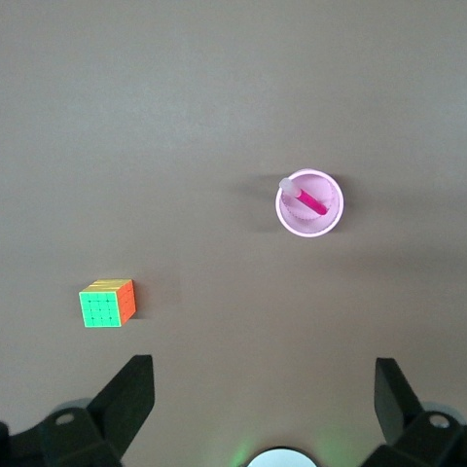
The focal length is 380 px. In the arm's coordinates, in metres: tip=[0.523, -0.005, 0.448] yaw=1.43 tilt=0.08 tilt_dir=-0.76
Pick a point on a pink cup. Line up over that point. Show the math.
Pink cup: at (318, 226)
Where the gripper would land: (295, 232)
Error right in the picture ≈ 0.036 m
Error up in the picture ≈ 0.017 m
Picture right, in the arm's axes = (cos(yaw), sin(yaw)) = (cos(1.43), sin(1.43)) = (0.140, 0.990)
Picture up, in the arm's axes = (-sin(yaw), cos(yaw)) = (-0.990, 0.140)
Move = error right × picture right + error up × picture up = 0.036 × (0.140, 0.990) + 0.017 × (-0.990, 0.140) = (-0.012, 0.038) m
Target = tip + move = (0.523, -0.005) + (-0.012, 0.038) = (0.511, 0.033) m
Distance to move = √((-0.012)² + 0.038²) = 0.040 m
Lined up before the move (within 0.02 m)? 0.040 ≥ 0.02, so no
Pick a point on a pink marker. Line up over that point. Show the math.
Pink marker: at (288, 187)
Where the gripper would land: (295, 232)
Error right in the picture ≈ -0.005 m
Error up in the picture ≈ 0.075 m
Picture right, in the arm's axes = (cos(yaw), sin(yaw)) = (cos(1.43), sin(1.43)) = (0.140, 0.990)
Picture up, in the arm's axes = (-sin(yaw), cos(yaw)) = (-0.990, 0.140)
Move = error right × picture right + error up × picture up = -0.005 × (0.140, 0.990) + 0.075 × (-0.990, 0.140) = (-0.075, 0.006) m
Target = tip + move = (0.523, -0.005) + (-0.075, 0.006) = (0.448, 0.001) m
Distance to move = √((-0.075)² + 0.006²) = 0.075 m
Lined up before the move (within 0.02 m)? 0.075 ≥ 0.02, so no
